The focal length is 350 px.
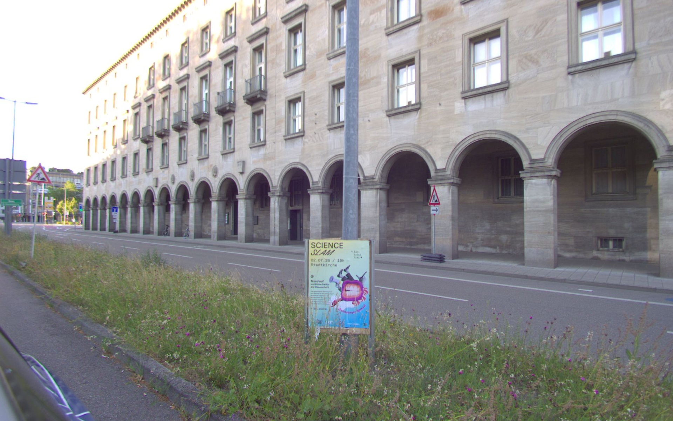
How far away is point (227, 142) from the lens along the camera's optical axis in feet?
86.6

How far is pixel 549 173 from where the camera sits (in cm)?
1203

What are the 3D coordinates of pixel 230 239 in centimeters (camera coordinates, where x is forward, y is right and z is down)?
(2911, -841, 243)

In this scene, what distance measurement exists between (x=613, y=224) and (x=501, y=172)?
188 inches

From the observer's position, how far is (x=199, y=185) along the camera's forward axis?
1128 inches

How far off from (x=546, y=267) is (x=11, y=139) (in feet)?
96.4

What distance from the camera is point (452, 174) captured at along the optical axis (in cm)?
1442

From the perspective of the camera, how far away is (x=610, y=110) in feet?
36.2

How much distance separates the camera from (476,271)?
469 inches

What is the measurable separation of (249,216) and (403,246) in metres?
11.0

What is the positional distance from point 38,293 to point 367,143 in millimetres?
13817

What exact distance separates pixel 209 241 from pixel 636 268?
2468 cm

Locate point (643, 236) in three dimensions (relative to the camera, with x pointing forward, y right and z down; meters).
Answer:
(13.00, 11.60, 1.00)

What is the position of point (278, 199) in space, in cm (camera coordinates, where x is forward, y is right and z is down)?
(2176, -328, -63)

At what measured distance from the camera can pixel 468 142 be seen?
45.8 feet

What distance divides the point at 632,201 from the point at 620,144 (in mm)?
2225

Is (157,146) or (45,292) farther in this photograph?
(157,146)

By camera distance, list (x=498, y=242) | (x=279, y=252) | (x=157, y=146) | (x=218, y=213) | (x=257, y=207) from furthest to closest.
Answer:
1. (x=157, y=146)
2. (x=257, y=207)
3. (x=218, y=213)
4. (x=279, y=252)
5. (x=498, y=242)

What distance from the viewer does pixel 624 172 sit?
13597 mm

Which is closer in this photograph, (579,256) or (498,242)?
(579,256)

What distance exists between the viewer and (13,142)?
71.3 feet

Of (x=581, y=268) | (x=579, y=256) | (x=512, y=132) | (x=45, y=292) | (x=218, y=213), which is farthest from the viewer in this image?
(x=218, y=213)

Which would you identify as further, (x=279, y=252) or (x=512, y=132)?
(x=279, y=252)
